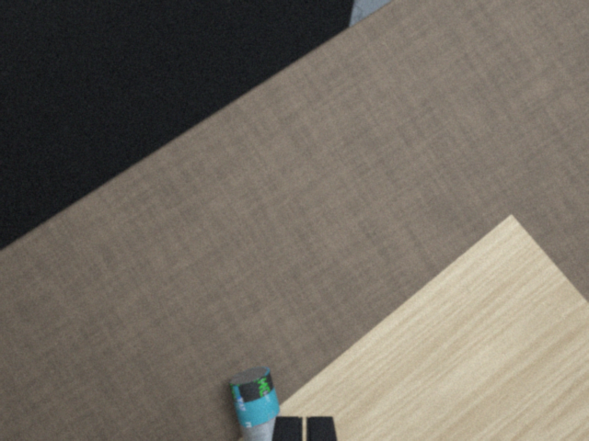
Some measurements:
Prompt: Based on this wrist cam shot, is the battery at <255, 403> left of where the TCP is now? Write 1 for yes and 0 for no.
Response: 1

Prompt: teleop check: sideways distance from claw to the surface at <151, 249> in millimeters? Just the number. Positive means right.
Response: -100

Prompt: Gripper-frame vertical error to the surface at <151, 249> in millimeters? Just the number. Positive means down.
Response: -14

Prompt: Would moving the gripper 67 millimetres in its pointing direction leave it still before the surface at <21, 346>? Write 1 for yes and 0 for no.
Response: 1

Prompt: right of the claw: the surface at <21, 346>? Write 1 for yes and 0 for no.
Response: 0

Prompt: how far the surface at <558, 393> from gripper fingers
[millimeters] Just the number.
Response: 204

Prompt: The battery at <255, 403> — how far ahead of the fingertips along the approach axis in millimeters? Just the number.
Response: 86

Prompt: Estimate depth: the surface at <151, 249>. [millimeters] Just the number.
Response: 266

